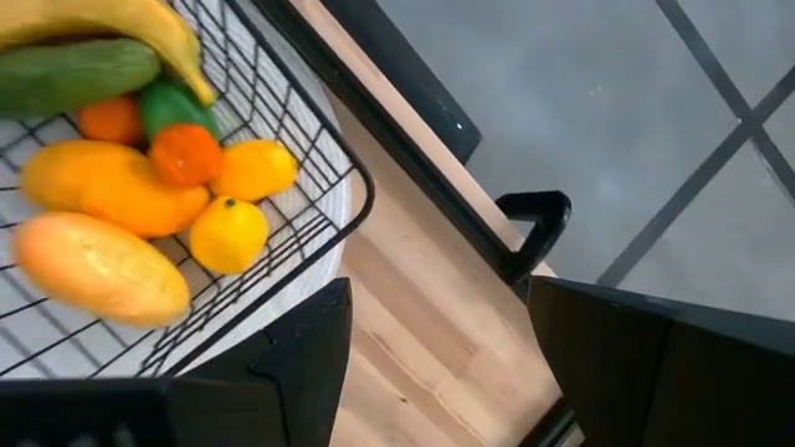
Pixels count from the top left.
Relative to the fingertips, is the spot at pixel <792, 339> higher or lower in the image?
Lower

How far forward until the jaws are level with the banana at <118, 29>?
Around 196 mm

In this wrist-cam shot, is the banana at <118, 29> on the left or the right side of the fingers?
Left

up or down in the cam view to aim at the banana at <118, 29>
Up

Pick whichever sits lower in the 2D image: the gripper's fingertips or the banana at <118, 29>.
The gripper's fingertips

